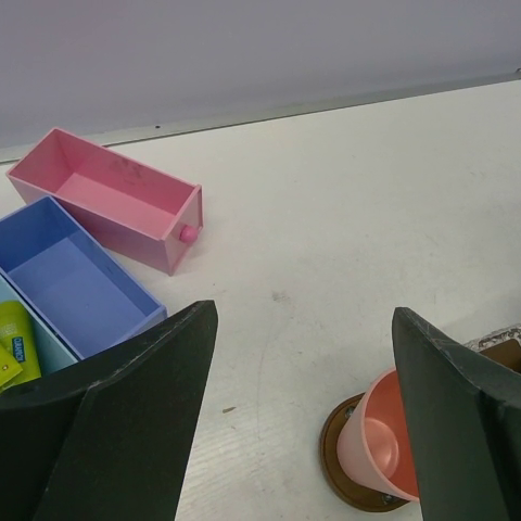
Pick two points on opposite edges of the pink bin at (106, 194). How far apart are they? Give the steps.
Physical size ≈ 18.5 cm
Edge pixels: (20, 160), (197, 235)
Size in pixels = sqrt((197 - 20)^2 + (235 - 160)^2) = 192 px
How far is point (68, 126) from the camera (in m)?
0.528
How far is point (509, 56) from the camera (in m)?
0.770
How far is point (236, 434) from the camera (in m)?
0.396
